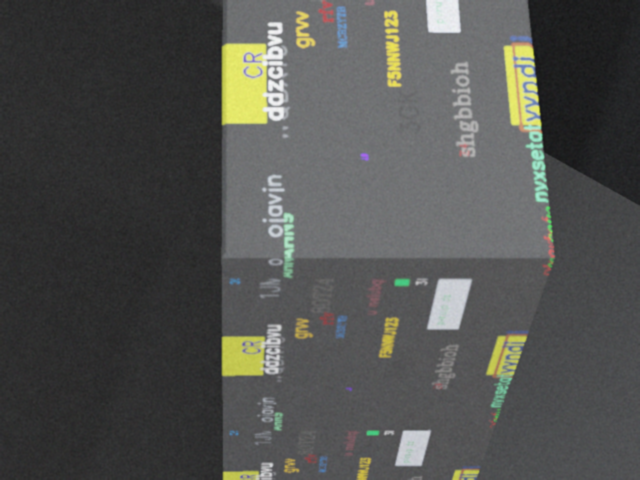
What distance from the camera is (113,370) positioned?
589 millimetres

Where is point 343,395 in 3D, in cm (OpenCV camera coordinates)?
(0.5, 3.4, 36.0)

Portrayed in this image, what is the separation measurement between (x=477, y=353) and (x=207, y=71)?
0.33m

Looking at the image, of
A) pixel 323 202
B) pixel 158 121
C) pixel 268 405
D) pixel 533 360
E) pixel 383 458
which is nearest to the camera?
pixel 323 202

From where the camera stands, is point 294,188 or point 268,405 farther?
point 268,405

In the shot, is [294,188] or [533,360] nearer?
[294,188]

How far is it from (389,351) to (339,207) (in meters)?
0.04

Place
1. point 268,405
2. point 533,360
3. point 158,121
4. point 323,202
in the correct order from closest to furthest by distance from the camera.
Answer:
point 323,202 → point 268,405 → point 533,360 → point 158,121

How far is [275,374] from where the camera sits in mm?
350

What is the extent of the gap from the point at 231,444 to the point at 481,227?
10.1cm

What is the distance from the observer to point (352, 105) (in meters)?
0.32

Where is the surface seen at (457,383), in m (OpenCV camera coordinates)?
(0.029, 0.031, 0.356)

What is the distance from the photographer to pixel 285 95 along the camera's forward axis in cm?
32.2

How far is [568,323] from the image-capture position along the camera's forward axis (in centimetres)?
60.7

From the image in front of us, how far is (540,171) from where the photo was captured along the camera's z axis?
0.32 m

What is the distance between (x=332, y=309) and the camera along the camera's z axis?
0.32 m

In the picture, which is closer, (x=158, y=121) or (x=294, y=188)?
(x=294, y=188)

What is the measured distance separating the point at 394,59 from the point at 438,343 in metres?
0.06

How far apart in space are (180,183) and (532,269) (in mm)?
330

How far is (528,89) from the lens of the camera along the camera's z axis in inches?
12.82

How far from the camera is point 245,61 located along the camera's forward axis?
0.33 m

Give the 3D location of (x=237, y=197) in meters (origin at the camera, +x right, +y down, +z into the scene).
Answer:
(-0.015, -0.008, 0.310)

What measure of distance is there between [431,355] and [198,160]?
0.992 feet
